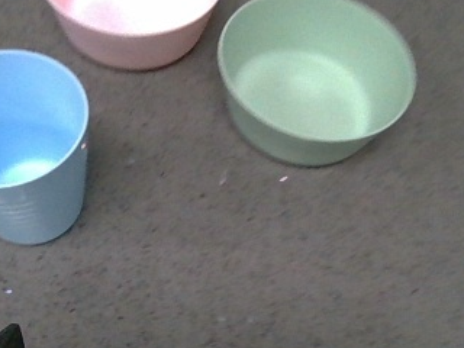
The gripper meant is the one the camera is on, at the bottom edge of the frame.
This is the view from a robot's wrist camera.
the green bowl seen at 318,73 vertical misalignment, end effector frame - 4.7 centimeters down
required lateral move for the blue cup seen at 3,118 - Left
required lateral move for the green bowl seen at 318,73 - Right
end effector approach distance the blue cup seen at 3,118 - 21.1 centimeters
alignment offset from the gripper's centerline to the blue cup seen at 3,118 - 11.5 centimeters left; 3.9 centimeters down
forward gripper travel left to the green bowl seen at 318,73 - 31.6 centimeters
